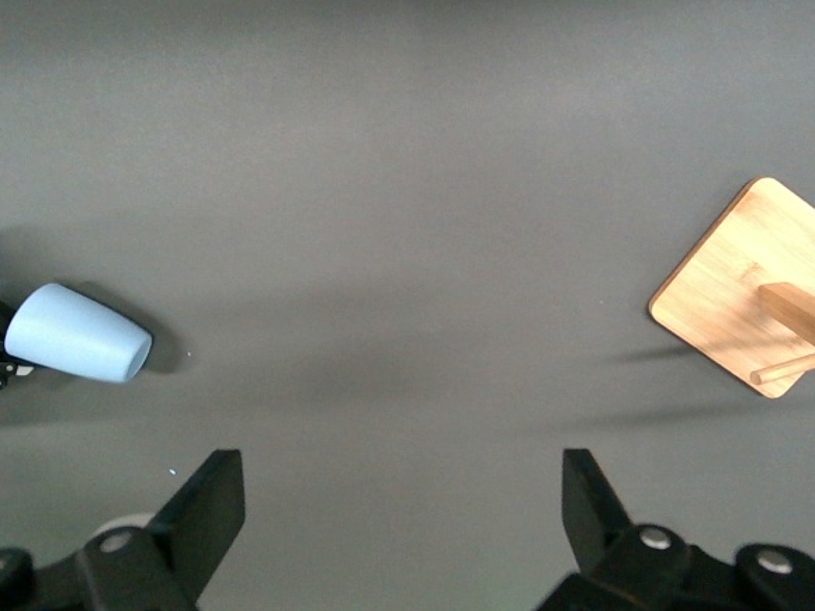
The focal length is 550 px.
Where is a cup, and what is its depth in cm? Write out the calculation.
Position in the image: (63, 330)
Edges: (64, 372), (95, 301)
Size in pixels = √((95 − 64)² + (372 − 301)²) = 77 px
True size ≈ 7.5 cm
Depth = focal length × true size / size in pixels = 550 × 7.5 / 77 = 53.6 cm
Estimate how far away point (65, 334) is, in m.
0.526
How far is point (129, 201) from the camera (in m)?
0.546
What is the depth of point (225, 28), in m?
0.497
